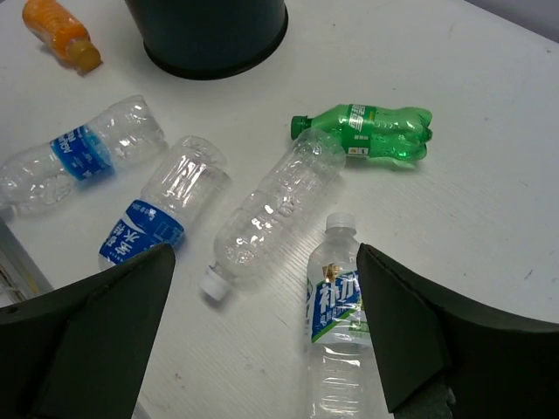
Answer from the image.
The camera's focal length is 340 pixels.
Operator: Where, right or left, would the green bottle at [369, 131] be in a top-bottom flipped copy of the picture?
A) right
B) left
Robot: A
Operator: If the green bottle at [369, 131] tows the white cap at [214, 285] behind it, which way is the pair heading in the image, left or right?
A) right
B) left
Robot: A
